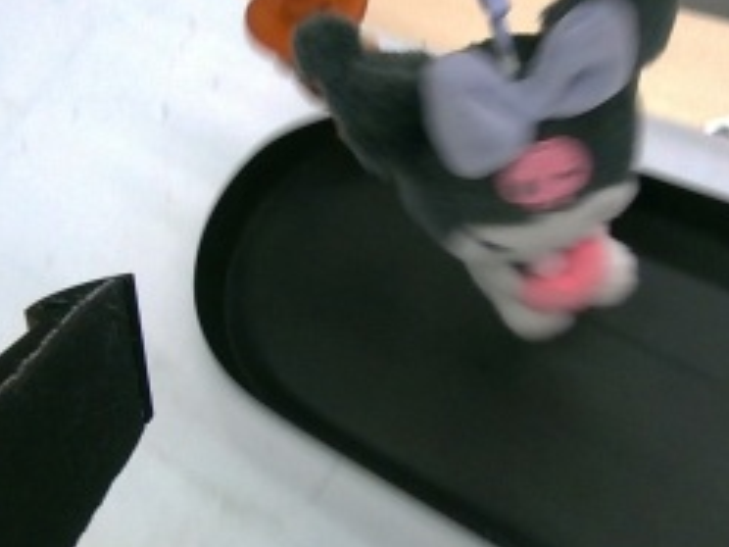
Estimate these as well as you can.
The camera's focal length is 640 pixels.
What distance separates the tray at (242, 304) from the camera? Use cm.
I'd estimate 29.6 centimeters.
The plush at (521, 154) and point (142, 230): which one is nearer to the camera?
It's the plush at (521, 154).
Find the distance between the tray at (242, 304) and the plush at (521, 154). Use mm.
It's about 172 millimeters.
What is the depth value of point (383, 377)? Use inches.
Depth: 10.5 inches.
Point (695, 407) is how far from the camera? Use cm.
I'd estimate 23.5 centimeters.
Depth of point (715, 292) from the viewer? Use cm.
Close to 25.0 centimeters.
